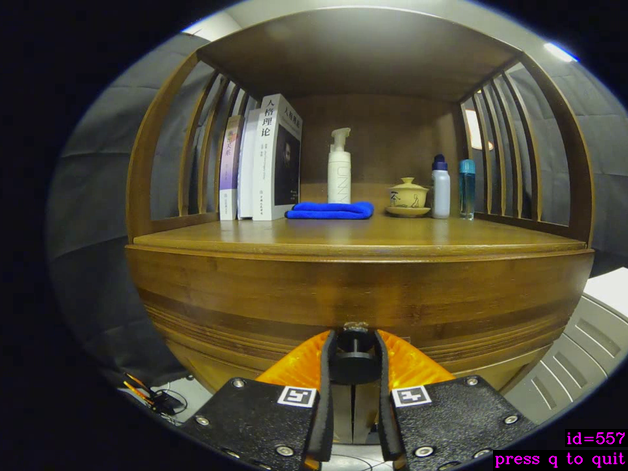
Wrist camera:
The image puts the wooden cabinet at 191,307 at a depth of 18 centimeters.
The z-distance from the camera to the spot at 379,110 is 42 centimeters.
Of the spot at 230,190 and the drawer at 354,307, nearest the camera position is the drawer at 354,307.
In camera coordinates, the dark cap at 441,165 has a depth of 32 centimeters.
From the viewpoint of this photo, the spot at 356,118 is 44 centimeters away.
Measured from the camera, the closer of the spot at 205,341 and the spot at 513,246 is the spot at 513,246.
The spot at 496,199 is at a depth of 29 centimeters.
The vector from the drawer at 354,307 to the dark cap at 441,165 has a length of 34 centimeters.
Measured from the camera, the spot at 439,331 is 13 centimeters away.
